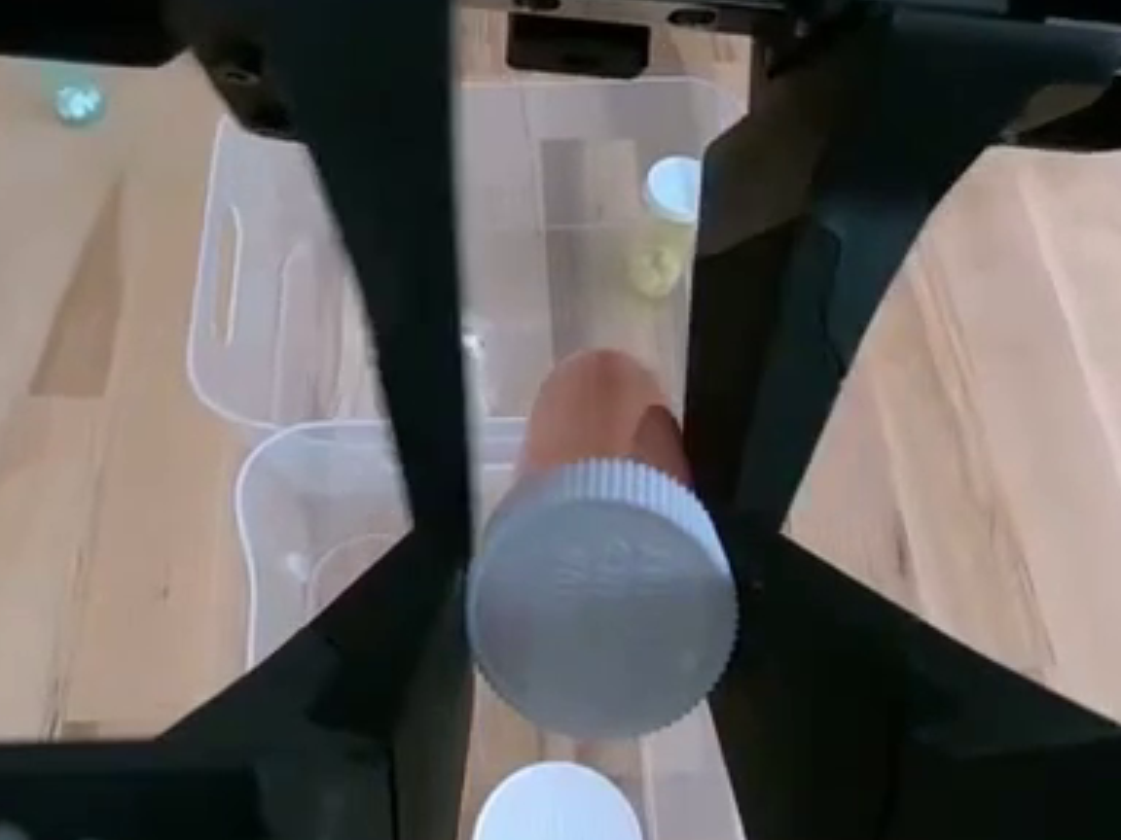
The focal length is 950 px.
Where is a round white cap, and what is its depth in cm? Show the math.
Pixel: (596, 581)
Edge pixels: (602, 459), (602, 736)
Apparent size = 736 − 459 = 277 px
Physical size ≈ 2.8 cm
Depth = focal length × physical size / apparent size = 950 × 2.8 / 277 = 9.6 cm
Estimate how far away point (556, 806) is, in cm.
31.0
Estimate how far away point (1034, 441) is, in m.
0.376
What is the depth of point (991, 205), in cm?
42.8
